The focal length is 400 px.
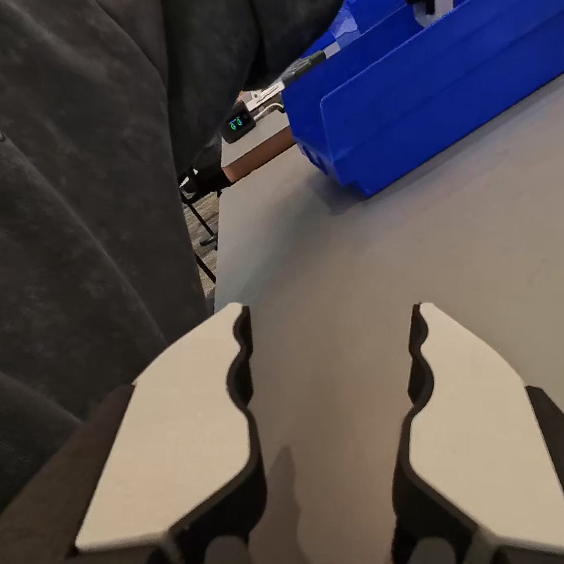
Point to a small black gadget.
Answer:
(239,124)

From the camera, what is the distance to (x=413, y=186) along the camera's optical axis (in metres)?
0.38

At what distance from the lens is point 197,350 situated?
103 millimetres

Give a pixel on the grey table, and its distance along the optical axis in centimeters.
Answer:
(526, 272), 21.6 centimeters

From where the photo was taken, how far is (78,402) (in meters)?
0.25

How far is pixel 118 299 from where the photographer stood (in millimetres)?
286

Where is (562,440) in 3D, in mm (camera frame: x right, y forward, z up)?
(55, 67, -31)

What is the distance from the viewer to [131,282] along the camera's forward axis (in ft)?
1.06

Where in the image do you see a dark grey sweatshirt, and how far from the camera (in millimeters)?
(16, 120), 290 millimeters

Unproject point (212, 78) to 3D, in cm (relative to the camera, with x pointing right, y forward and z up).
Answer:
(-6.3, 44.2, 19.6)

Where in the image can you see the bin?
[450,84]

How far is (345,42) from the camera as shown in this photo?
1.00 metres

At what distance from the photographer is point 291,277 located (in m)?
0.37

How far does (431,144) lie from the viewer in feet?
1.30
